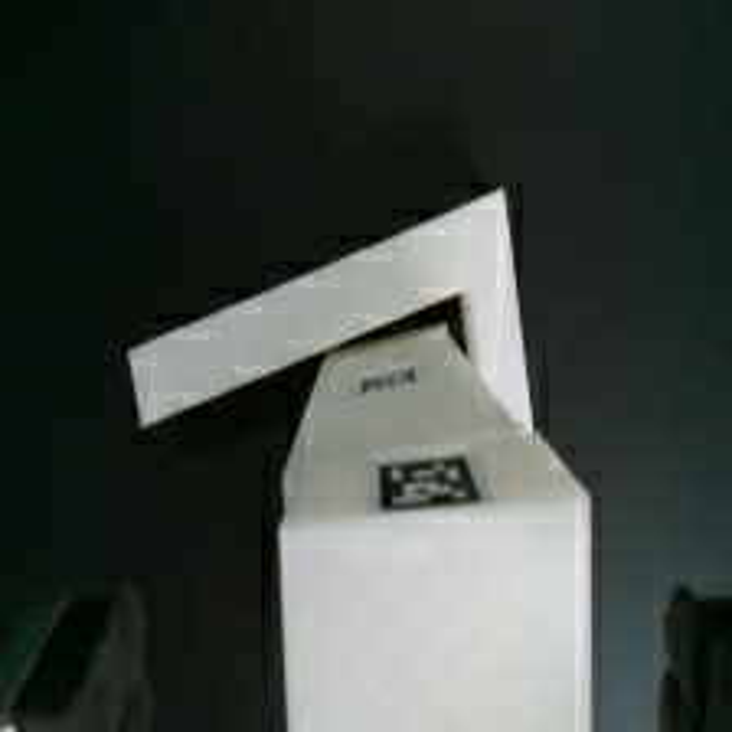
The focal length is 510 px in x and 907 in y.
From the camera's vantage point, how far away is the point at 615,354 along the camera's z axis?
25.9 cm

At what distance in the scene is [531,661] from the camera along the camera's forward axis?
0.098m

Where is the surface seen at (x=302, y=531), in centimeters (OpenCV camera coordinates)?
(-1.3, 1.8, 9.8)

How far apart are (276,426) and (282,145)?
0.259 feet

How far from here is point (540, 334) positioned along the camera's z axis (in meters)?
0.259

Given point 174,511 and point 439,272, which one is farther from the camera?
point 174,511

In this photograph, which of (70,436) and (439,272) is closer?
(439,272)

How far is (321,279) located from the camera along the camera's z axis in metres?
0.228

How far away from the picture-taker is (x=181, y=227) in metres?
0.256

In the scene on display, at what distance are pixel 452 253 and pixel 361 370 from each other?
0.175 feet

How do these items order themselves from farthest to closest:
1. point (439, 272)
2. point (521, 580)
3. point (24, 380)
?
point (24, 380) → point (439, 272) → point (521, 580)

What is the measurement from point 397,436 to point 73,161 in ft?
0.668

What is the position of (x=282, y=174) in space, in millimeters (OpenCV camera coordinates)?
(-44, -51, 254)

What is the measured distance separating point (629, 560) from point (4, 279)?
32.6 centimetres

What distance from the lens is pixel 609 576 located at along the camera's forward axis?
26.8 cm

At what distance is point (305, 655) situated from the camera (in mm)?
99

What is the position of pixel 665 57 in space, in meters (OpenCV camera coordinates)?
(0.141, -0.082, 0.249)

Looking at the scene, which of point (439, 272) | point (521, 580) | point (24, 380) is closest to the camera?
point (521, 580)

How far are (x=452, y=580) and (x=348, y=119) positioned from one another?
181mm

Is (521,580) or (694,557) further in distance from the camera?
(694,557)

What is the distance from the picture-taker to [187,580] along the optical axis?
0.269 metres

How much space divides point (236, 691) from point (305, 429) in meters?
0.154

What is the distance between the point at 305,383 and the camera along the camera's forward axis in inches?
10.27
